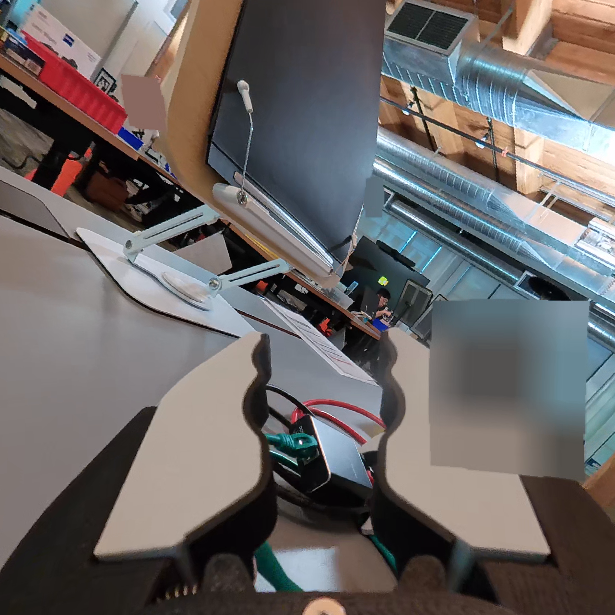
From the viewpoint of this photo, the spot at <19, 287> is 28.0 cm away.
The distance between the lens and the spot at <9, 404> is 18.0 cm.
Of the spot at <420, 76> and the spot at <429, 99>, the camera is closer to the spot at <420, 76>.
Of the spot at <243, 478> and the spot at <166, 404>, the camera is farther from the spot at <166, 404>.
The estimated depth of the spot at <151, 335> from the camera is 34.6 cm.
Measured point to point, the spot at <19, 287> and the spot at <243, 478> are 28.0 cm apart.
